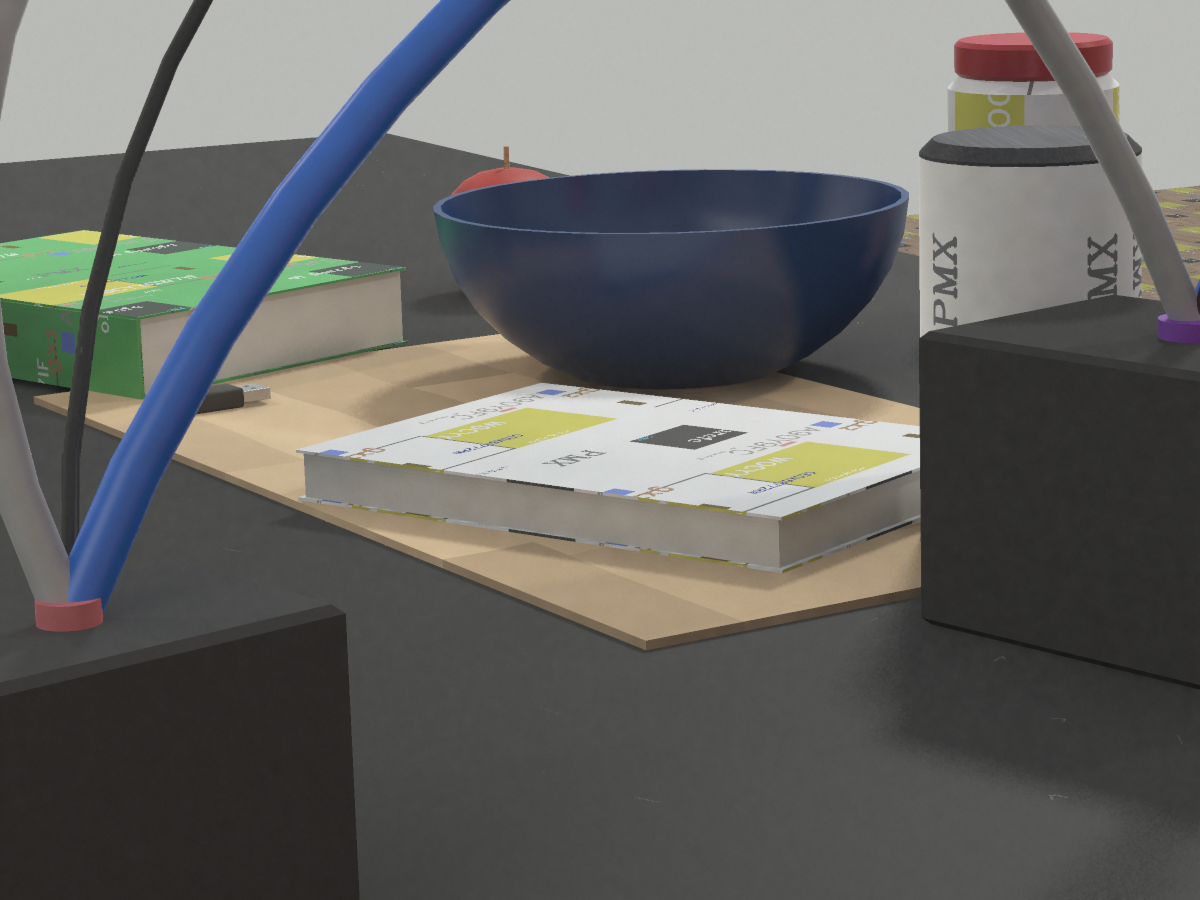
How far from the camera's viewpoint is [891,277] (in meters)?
1.486

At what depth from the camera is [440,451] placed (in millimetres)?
1041

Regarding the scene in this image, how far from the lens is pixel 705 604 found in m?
0.908

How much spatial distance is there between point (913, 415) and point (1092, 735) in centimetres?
38.3

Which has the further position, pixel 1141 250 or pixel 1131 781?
pixel 1141 250

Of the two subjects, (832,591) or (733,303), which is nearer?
(832,591)

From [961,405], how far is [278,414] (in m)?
0.397

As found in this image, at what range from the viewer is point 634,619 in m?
0.895

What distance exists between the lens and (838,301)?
1.200m

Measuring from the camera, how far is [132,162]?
2.261 feet

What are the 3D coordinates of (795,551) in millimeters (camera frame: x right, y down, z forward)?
(58, 30, 948)

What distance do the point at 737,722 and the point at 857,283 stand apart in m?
0.423

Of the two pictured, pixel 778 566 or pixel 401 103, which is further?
pixel 778 566

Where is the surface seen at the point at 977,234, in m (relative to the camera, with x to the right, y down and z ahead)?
(0.110, -0.063, 0.931)

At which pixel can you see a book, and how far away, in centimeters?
(635, 474), 99.9 centimeters

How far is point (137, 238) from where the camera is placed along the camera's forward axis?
143.9 cm

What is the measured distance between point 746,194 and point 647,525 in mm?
385

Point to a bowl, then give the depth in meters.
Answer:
[673, 279], 1.164 meters

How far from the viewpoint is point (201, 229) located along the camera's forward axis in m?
1.714
